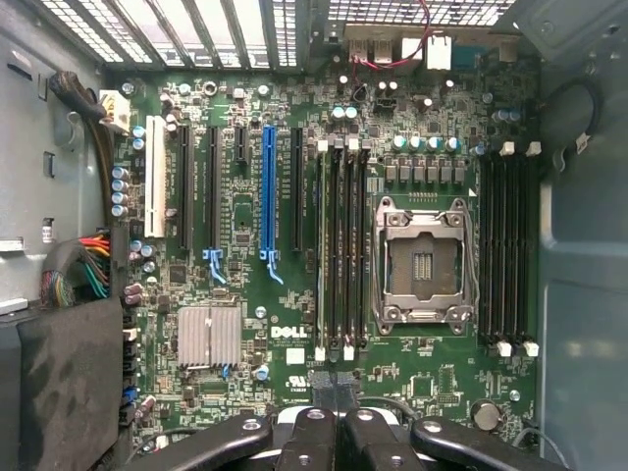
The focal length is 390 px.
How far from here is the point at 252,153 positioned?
29.3 cm

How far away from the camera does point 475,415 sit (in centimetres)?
29.5

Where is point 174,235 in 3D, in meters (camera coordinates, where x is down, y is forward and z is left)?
(-0.003, 0.290, 0.105)

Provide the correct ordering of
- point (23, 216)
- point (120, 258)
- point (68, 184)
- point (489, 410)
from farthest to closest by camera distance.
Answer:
point (489, 410) > point (120, 258) > point (68, 184) > point (23, 216)

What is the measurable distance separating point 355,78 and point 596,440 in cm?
29.4

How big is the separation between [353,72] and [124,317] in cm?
24.9

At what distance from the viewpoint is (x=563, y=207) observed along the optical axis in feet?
0.920

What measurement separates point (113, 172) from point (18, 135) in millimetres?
79

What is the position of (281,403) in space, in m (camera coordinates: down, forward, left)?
(0.124, 0.292, 0.024)

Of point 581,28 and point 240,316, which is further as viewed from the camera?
point 240,316

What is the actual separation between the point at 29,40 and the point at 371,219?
23.7 centimetres

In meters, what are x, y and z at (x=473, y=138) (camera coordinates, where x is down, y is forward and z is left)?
(-0.079, 0.299, -0.124)

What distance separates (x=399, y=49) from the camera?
0.278 metres

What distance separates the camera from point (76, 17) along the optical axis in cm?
21.9

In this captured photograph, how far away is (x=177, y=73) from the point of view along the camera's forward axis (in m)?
0.290

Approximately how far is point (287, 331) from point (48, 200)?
0.587ft

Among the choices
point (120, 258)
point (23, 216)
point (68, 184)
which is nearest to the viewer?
point (23, 216)

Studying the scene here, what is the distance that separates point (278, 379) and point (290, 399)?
18 millimetres

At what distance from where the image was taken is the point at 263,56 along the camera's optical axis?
0.890 feet

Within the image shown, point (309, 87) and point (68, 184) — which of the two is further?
point (309, 87)

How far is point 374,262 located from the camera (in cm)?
29.3

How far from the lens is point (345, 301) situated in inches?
11.51

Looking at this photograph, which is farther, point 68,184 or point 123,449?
point 123,449
